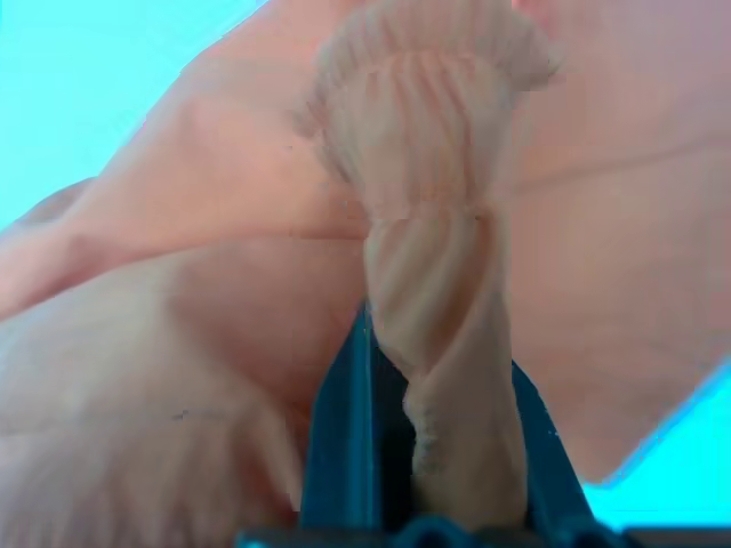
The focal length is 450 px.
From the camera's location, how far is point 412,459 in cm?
6.3

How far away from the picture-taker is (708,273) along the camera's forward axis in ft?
0.573

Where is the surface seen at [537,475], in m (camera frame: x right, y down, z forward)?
(0.023, 0.027, 0.060)

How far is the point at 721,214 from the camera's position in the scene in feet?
0.572

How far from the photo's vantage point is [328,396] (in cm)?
6.7

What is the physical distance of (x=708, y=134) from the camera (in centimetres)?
17.4

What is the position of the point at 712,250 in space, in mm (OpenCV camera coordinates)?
(137, -10, 175)

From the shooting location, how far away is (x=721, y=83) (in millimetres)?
173

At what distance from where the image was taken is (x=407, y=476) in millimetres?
63

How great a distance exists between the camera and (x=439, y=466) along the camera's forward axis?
0.200ft

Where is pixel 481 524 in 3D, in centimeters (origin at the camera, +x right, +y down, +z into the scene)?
(1.6, 3.3, 5.9)

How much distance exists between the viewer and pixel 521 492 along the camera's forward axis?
6.0cm
